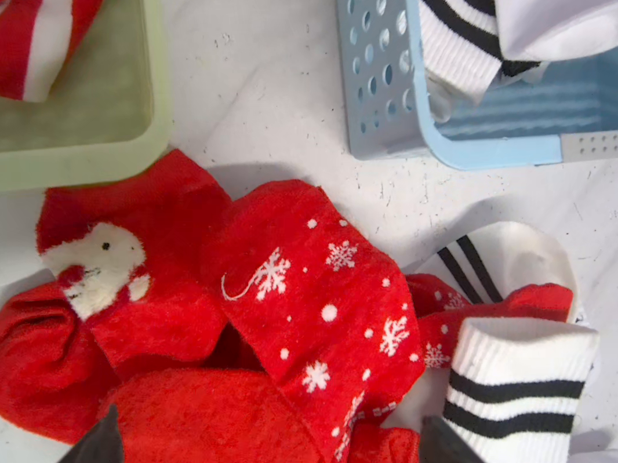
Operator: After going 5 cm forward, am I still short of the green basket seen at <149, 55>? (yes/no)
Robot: Yes.
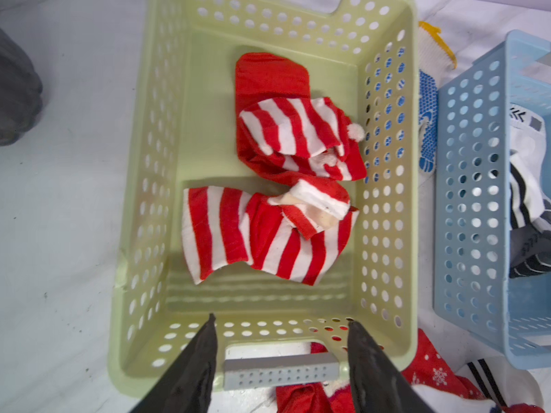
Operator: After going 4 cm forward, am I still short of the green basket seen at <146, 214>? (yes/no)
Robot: Yes.
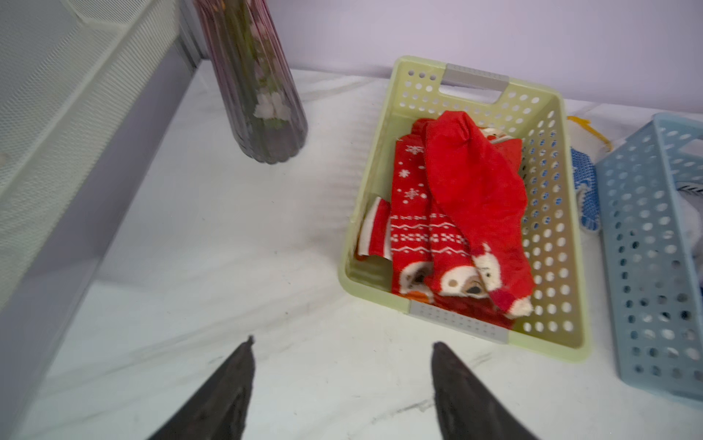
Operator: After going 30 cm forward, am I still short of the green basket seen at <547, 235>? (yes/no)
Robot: No.
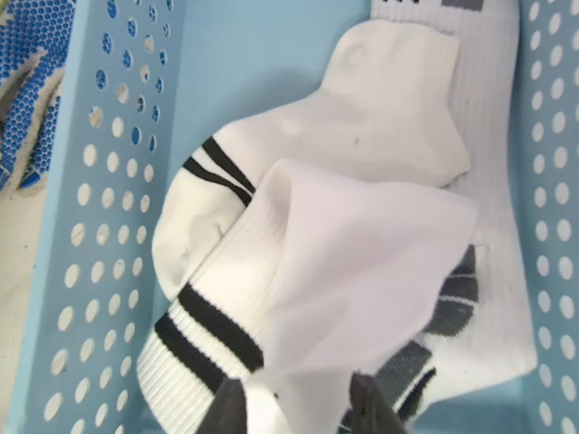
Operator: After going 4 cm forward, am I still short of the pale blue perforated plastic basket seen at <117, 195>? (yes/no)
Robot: Yes.
